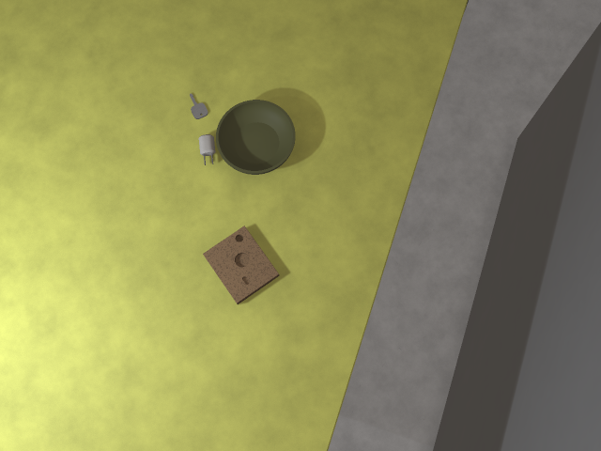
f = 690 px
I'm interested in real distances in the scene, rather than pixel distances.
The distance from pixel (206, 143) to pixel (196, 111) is 7.1 centimeters.
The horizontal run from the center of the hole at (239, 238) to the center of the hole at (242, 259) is 3.6 centimeters.
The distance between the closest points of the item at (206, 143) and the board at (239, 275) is 12.0 centimeters.
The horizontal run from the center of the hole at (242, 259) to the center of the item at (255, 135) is 20.4 centimeters.
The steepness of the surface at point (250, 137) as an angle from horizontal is 0 degrees.
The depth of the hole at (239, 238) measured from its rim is 0.9 centimeters.
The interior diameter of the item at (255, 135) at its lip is 12.2 centimeters.
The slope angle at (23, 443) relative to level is 0 degrees.
